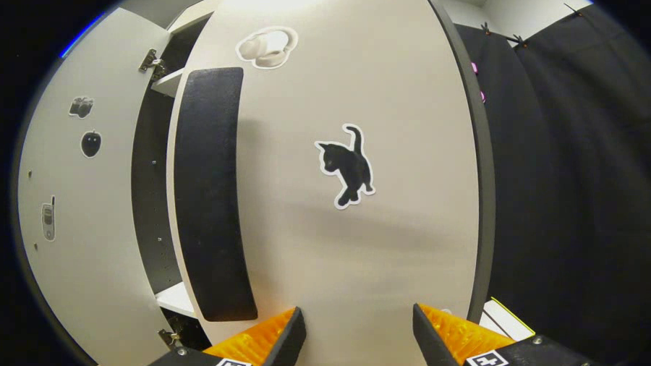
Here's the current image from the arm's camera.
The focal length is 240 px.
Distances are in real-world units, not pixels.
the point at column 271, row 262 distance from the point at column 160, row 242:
35 cm
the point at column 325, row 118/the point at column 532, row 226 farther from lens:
the point at column 532, row 226
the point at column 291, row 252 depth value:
14 cm
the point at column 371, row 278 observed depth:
14 cm
